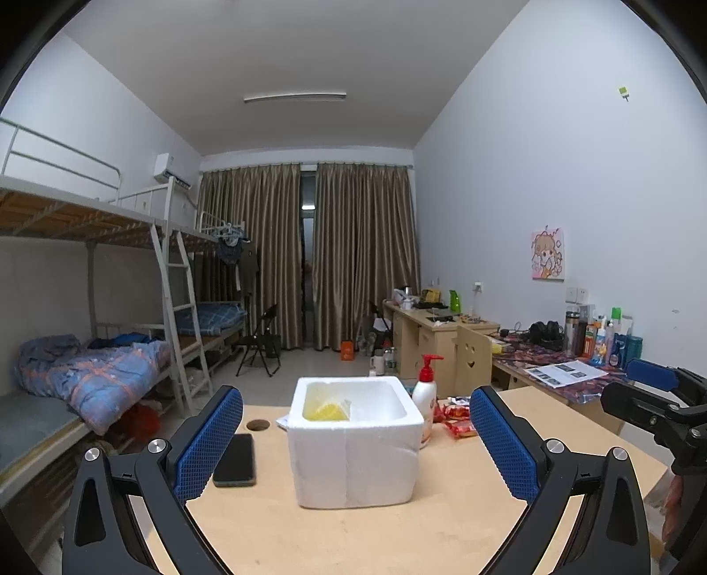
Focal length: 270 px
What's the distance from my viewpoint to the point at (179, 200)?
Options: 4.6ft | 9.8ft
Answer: 9.8ft
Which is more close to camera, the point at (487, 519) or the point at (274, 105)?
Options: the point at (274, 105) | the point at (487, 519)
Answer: the point at (487, 519)
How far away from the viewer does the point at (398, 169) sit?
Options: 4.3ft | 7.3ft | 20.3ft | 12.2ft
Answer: 12.2ft
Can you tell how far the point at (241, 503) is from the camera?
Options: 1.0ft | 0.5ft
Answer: 1.0ft
